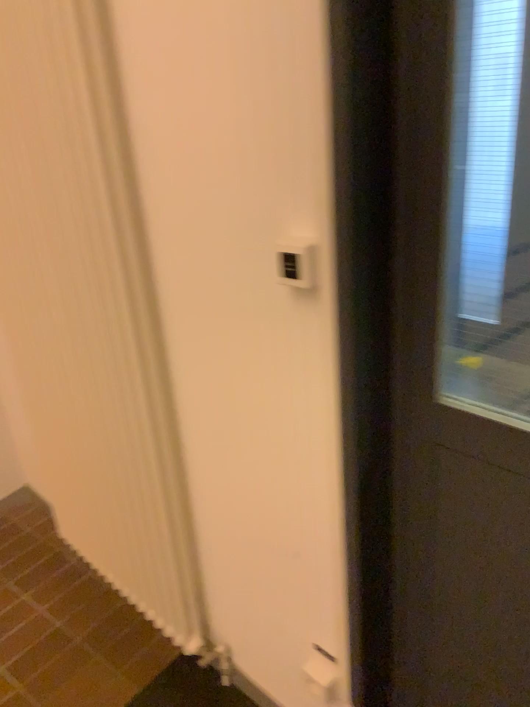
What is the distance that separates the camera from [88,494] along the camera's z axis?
1.81 metres

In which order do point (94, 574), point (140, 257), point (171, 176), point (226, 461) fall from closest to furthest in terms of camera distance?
1. point (171, 176)
2. point (140, 257)
3. point (226, 461)
4. point (94, 574)

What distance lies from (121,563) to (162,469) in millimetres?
523

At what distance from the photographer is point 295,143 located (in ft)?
2.96

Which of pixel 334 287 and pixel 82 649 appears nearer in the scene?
pixel 334 287

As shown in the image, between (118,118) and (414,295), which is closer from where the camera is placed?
(414,295)

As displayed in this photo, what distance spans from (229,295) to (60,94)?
0.54 meters

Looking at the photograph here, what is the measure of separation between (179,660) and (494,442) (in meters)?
1.30

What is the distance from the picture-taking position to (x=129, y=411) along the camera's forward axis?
144 cm

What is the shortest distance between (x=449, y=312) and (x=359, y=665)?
844mm

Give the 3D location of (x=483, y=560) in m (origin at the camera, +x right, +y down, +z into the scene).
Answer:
(0.39, 0.38, 1.04)

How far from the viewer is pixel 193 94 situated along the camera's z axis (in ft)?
3.32

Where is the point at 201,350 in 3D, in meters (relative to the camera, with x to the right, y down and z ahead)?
(-0.13, 0.01, 1.23)

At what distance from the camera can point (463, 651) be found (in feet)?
3.76

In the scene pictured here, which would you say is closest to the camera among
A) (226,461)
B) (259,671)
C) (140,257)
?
(140,257)

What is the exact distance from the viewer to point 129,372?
139 cm

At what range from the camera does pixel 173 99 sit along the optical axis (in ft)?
3.40

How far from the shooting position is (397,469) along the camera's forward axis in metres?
1.01

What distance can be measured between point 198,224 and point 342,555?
70 cm

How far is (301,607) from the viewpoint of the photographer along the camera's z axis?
52.1 inches

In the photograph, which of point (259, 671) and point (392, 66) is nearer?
point (392, 66)

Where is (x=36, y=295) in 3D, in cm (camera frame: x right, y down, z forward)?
(-58, -13, 149)

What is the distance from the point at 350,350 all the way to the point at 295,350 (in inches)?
4.2
